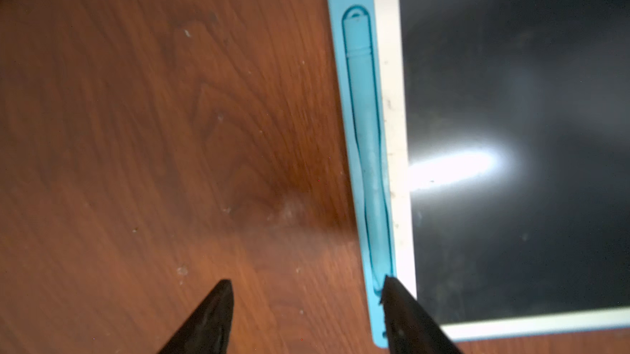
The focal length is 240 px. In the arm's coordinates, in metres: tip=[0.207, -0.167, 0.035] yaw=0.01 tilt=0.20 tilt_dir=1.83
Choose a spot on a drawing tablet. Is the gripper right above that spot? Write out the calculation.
Drawing tablet: at (530, 115)
Spot straight below the gripper: (312, 242)
Error right in the picture ≈ 0.088 m
Error up in the picture ≈ 0.060 m
Picture right, in the arm's axes = (cos(yaw), sin(yaw)) = (cos(0.01), sin(0.01)) = (1.000, 0.010)
Picture up, in the arm's axes = (-sin(yaw), cos(yaw)) = (-0.010, 1.000)
Move = error right · picture right + error up · picture up = 0.088 · (1.000, 0.010) + 0.060 · (-0.010, 1.000) = (0.087, 0.061) m
Goal = tip + move = (0.207, -0.167) + (0.087, 0.061) = (0.294, -0.106) m
Distance to move = √(0.087² + 0.061²) = 0.106 m
Lined up (within 0.02 m)? 0.106 ≥ 0.02, so no
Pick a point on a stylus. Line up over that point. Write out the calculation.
Stylus: at (368, 137)
Spot straight below the gripper: (312, 242)
Error right in the picture ≈ 0.025 m
Error up in the picture ≈ 0.052 m
Picture right, in the arm's axes = (cos(yaw), sin(yaw)) = (cos(0.01), sin(0.01)) = (1.000, 0.010)
Picture up, in the arm's axes = (-sin(yaw), cos(yaw)) = (-0.010, 1.000)
Move = error right · picture right + error up · picture up = 0.025 · (1.000, 0.010) + 0.052 · (-0.010, 1.000) = (0.024, 0.052) m
Goal = tip + move = (0.207, -0.167) + (0.024, 0.052) = (0.231, -0.115) m
Distance to move = √(0.024² + 0.052²) = 0.057 m
Already lined up (within 0.02 m)? 0.057 ≥ 0.02, so no
